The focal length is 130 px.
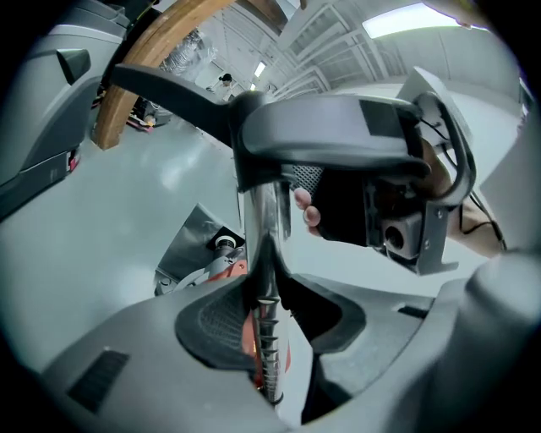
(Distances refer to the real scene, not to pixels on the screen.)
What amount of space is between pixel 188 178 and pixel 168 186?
296mm

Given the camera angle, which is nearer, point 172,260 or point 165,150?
point 172,260

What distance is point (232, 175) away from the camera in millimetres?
2089

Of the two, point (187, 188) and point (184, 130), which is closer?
point (187, 188)

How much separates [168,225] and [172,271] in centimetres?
32.1

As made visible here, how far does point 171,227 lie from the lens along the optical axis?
63.5 cm

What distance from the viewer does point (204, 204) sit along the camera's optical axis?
1021mm

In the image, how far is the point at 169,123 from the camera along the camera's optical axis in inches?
52.91

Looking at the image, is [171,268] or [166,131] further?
[166,131]

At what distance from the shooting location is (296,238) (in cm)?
64.6

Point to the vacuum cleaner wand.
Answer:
[264,253]

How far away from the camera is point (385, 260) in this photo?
371 millimetres

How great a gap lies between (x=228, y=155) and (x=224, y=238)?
11.975 ft

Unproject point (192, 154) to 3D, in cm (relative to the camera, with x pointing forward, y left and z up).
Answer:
(141.7, 100.6, 78.5)

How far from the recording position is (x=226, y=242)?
1.189 feet

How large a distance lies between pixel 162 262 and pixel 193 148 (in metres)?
1.763

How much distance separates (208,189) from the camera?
1223 millimetres

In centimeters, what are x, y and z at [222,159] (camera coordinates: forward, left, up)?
(235.1, 94.3, 110.8)
